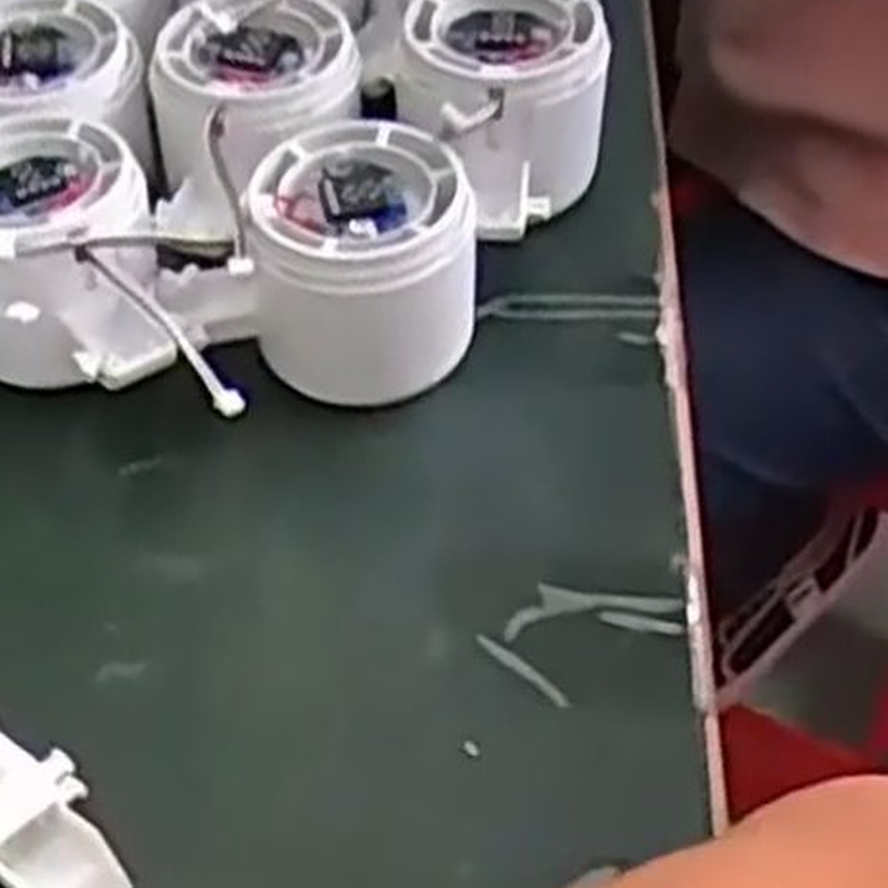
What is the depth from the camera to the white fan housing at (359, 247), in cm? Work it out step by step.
Opposite edges: (359, 121), (359, 411)
True size across the line of sight ≈ 7.5 cm
Size in pixels = 411 - 121 = 290 px
Focal length ≈ 1510 px
Depth = focal length · true size / size in pixels = 1510 · 7.5 / 290 = 39.1 cm
